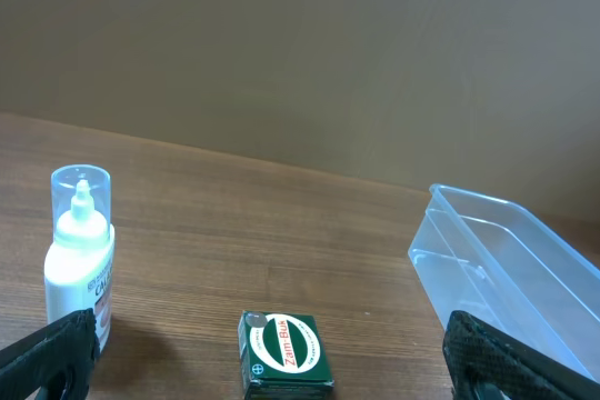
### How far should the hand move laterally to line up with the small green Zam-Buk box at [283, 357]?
Right: 0.008 meters

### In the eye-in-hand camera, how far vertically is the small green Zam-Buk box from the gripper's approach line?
Down: 0.143 meters

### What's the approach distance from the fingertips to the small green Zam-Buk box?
0.112 meters

